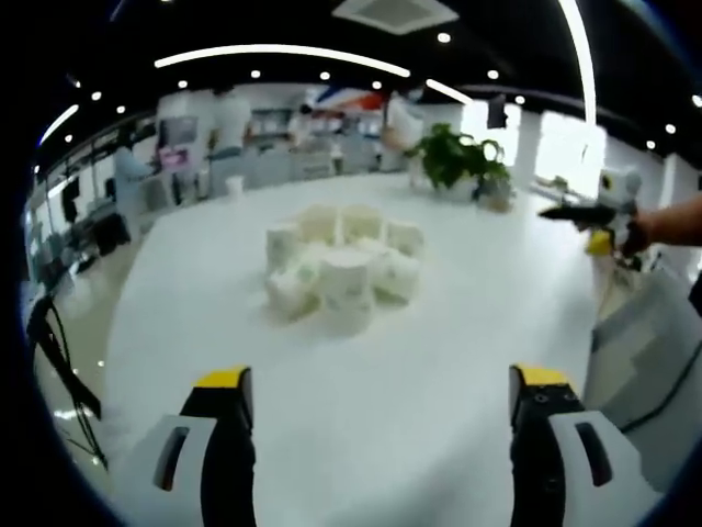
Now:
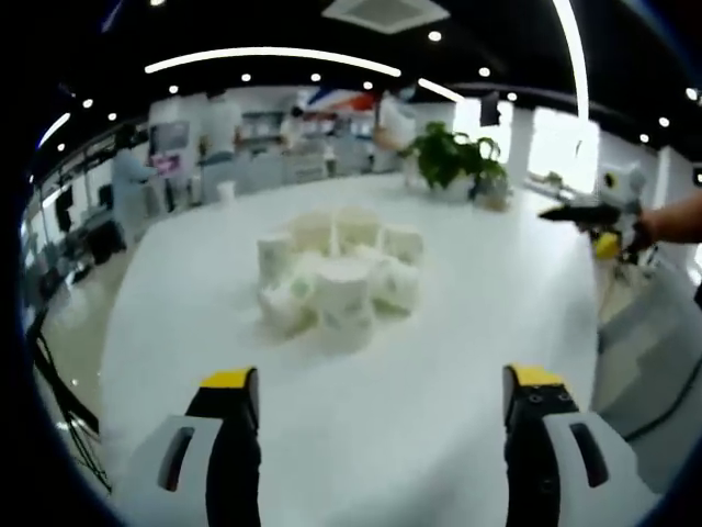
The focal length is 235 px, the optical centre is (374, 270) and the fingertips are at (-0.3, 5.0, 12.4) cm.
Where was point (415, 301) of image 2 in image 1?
[414, 291]
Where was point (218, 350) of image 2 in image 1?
[225, 332]
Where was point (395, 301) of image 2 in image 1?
[394, 290]
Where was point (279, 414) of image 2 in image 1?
[279, 399]
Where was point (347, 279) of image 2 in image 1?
[349, 265]
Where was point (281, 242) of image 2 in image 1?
[288, 232]
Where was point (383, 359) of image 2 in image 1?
[381, 343]
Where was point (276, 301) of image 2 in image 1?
[283, 285]
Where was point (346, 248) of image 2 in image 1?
[350, 240]
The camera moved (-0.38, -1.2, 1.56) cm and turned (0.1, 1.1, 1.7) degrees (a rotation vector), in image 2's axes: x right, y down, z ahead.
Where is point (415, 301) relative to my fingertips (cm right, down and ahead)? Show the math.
In image 1: (414, 291)
Lens distortion: small
Without the rotation = (414, 291) rotated by (-0.1, -1.1, -1.7) degrees = (410, 290)
Shift in y = 290 - 301 = -11 px
Pixels from centre = 290 - 270 = 20 px
Depth = (focal length * move down - pixels from centre * move ahead) / shift = (235 * (-1.2) - 20 * 1.56) / (-11) = (-282 - 31.2) / (-11) = -313.2 / (-11) = 28.5 cm
Right of the camera = (x - centre x) * depth / focal length = (415 - 374) * 28.5 / 235 = 5.0 cm
Down from the camera = (y - centre y) * depth / focal length = (301 - 270) * 28.5 / 235 = 3.8 cm
Offset = (right, down, depth) - fingertips = (5.0, 3.8, 28.5) - (-0.3, 5.0, 12.4) = (5.3, -1.2, 16.1) cm
Between the fingers? no
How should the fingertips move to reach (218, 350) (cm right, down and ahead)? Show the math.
In image 1: (225, 332)
Lens distortion: too large to triangulate
Estimated depth ~ 21.6 cm
Right of the camera ~ -18.1 cm
Down from the camera ~ 9.4 cm
Offset = (right, down, depth) - fingertips = (-18.1, 9.4, 21.6) - (-0.3, 5.0, 12.4) = (-17.8, 4.4, 9.2) cm
Between the fingers? no
